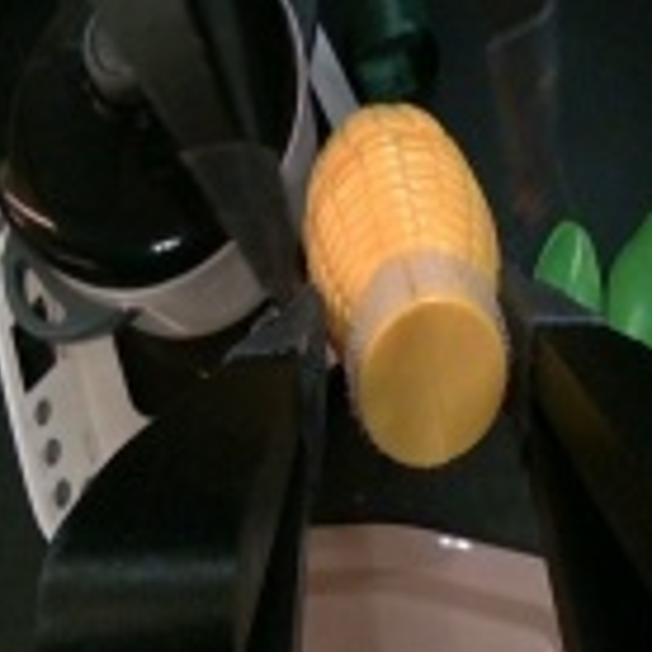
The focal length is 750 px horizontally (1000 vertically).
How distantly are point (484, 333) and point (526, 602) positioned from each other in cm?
17.6

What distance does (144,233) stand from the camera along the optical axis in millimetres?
225

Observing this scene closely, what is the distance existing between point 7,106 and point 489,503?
0.647 feet

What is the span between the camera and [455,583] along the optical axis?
0.882ft

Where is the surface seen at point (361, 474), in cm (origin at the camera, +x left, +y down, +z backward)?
(-1.4, 4.3, -29.4)

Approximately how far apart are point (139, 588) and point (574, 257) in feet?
0.74

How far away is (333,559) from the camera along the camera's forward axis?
10.95 inches

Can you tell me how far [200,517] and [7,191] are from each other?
0.598 feet

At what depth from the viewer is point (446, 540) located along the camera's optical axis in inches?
10.68

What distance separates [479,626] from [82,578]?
217 mm

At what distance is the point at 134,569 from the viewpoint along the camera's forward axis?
0.07 metres

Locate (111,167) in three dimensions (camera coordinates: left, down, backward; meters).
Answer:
(0.066, -0.037, -0.230)

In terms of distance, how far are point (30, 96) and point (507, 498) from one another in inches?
7.76

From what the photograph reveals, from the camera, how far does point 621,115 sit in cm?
31.5

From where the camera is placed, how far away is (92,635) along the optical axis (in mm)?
74

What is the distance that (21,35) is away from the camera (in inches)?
9.66

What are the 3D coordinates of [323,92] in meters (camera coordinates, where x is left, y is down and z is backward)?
(0.001, -0.077, -0.322)

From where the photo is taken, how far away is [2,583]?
0.31 meters
